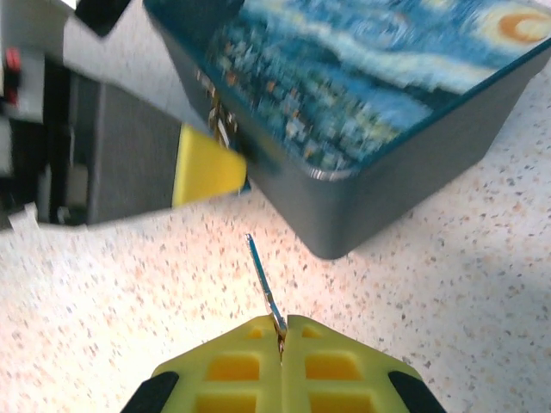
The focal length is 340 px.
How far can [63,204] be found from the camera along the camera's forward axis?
0.471ft

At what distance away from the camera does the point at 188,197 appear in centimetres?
14.7

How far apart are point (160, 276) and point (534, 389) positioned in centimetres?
21.2

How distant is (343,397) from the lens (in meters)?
0.06

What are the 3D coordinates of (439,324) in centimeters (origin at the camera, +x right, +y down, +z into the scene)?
(8.2, 5.8, 16.8)

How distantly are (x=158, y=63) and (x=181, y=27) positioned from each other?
0.17 meters

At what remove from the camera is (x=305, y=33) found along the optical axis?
0.16 metres

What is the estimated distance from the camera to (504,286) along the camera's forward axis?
0.17 metres

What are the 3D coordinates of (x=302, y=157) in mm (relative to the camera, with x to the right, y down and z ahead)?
(9, -19, 118)

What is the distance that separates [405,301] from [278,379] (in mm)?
135

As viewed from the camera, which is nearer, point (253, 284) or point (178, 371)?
point (178, 371)

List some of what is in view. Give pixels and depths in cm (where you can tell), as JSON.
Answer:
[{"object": "box", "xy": [379, 95], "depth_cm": 12.8}, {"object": "key", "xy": [263, 276]}]

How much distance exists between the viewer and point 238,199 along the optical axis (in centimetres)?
23.4

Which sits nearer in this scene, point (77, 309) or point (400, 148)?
point (400, 148)

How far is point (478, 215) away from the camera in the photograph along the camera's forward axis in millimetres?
184

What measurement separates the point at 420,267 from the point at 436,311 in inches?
0.93

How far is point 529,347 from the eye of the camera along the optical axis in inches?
6.07

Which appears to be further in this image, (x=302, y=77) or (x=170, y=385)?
(x=302, y=77)
